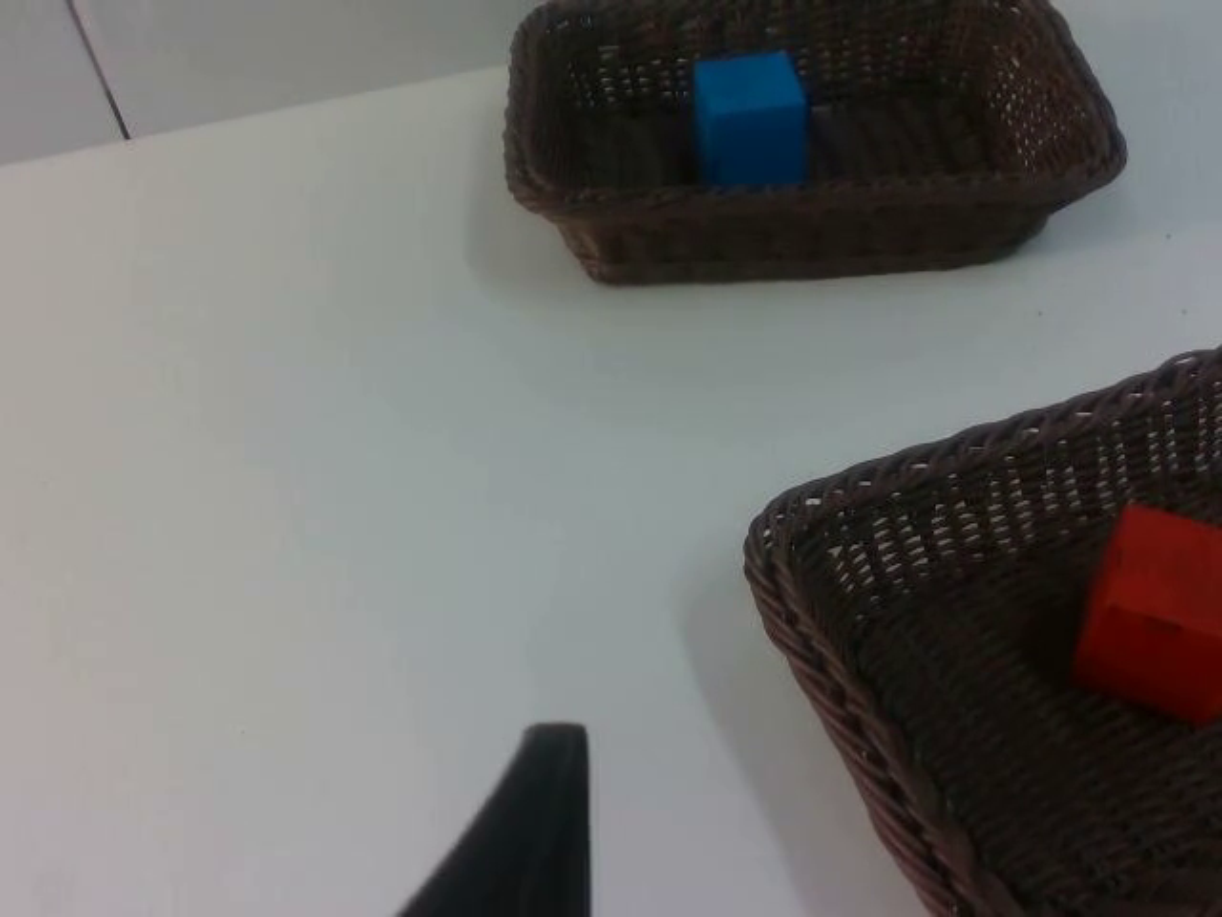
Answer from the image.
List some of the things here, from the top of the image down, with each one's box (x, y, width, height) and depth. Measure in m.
- brown wicker basket: [504, 0, 623, 283], 0.659 m
- blue cube: [695, 52, 113, 133], 0.585 m
- brown wicker basket: [745, 352, 477, 565], 0.459 m
- red cube: [1075, 506, 147, 218], 0.399 m

